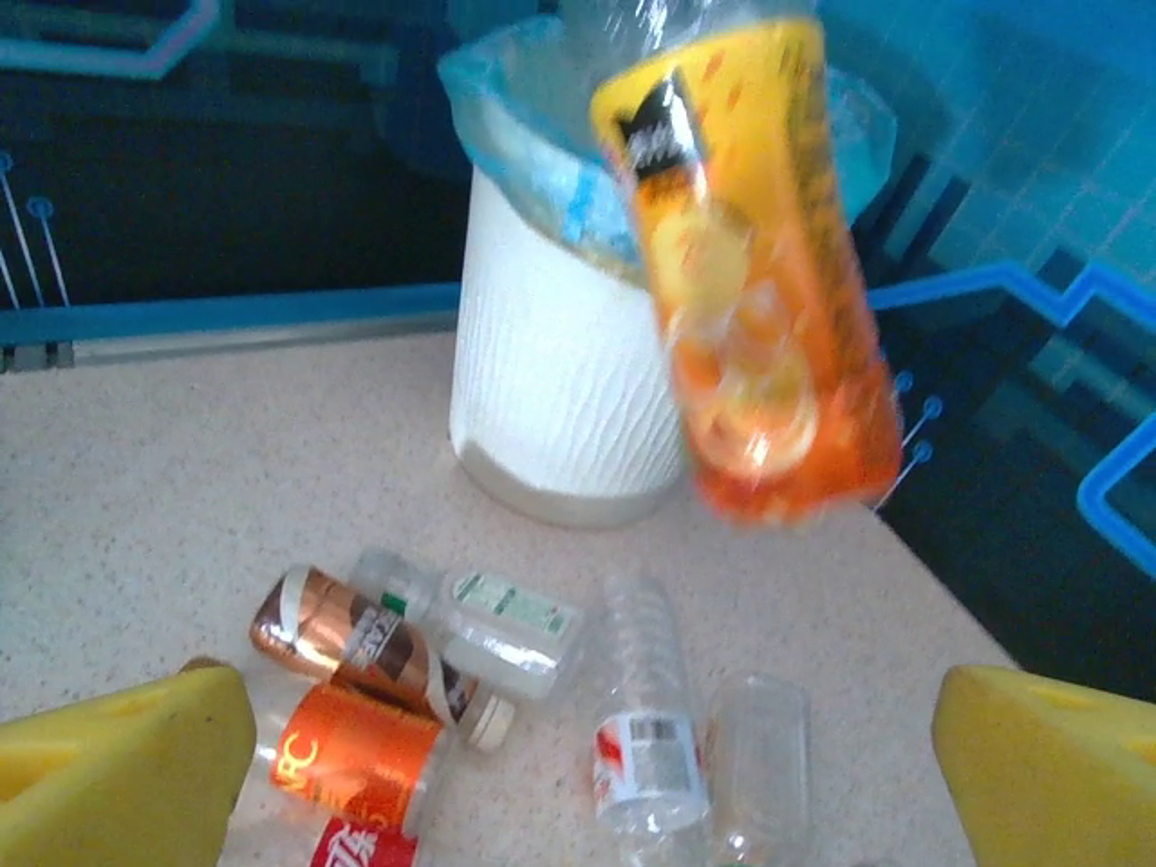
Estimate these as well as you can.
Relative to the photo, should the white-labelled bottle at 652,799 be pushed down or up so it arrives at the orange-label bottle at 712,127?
up
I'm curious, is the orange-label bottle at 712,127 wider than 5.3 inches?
nope
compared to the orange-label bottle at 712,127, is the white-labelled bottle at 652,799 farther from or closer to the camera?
farther
